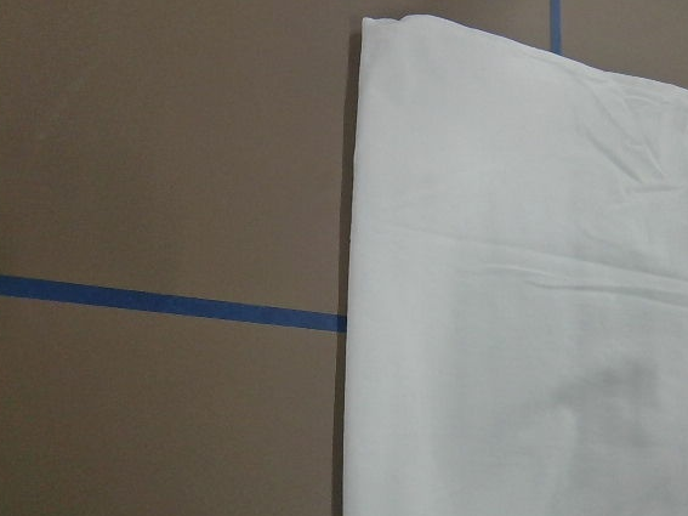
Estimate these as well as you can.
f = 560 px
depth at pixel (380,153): 14 in
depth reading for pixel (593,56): 17 in
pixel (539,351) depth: 15 in
